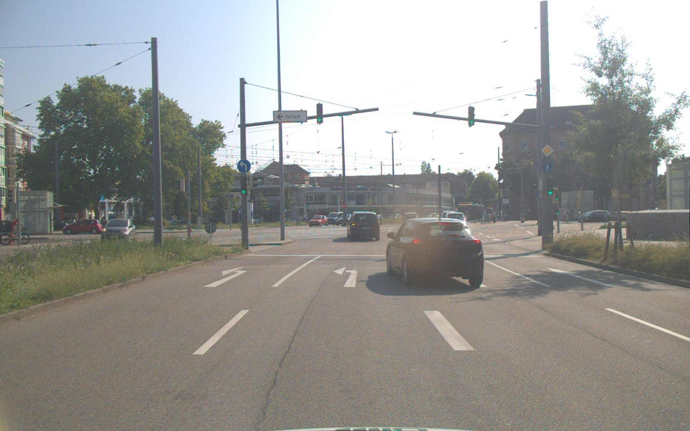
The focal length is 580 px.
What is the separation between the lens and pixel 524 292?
11.6 metres

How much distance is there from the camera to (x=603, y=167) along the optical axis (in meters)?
18.0

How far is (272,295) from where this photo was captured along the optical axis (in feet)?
36.3

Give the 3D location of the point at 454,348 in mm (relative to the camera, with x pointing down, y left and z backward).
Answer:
(1536, -1218, -6827)

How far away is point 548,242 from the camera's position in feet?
79.0

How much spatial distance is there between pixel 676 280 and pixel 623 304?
172 inches

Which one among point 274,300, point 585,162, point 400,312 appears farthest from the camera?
point 585,162

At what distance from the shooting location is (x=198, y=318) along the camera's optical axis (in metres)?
8.56

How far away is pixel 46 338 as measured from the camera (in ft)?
23.1

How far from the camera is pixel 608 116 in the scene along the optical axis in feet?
58.3

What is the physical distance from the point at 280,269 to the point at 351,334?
8.89 meters

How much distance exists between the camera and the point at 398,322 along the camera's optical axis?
835 cm

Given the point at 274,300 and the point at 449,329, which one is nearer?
the point at 449,329

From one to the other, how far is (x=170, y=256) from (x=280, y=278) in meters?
3.01

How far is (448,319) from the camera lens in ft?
27.8

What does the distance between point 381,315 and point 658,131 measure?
1325 cm

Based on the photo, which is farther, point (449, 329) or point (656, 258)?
point (656, 258)

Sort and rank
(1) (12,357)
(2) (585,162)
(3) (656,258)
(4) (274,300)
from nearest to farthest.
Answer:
(1) (12,357) → (4) (274,300) → (3) (656,258) → (2) (585,162)

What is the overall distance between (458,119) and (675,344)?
67.3 feet

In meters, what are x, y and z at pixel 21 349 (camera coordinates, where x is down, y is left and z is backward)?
(1.48, 3.72, -6.55)

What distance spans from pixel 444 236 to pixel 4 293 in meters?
7.97

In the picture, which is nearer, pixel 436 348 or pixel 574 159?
pixel 436 348

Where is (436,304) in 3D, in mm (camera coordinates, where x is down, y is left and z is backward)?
(1532, -1484, -10044)
